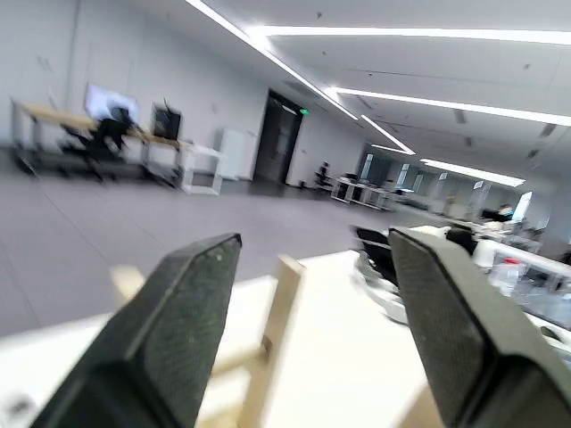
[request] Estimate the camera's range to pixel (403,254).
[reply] 3.3 in or so.
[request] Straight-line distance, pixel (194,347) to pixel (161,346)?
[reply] approx 0.5 in
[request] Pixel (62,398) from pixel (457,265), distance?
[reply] About 3.3 in.
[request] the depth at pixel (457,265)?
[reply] I'd say 2.6 in.
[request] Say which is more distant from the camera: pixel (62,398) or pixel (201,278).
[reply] Pixel (201,278) is further away.
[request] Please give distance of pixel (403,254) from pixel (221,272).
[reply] It's about 2.3 in.
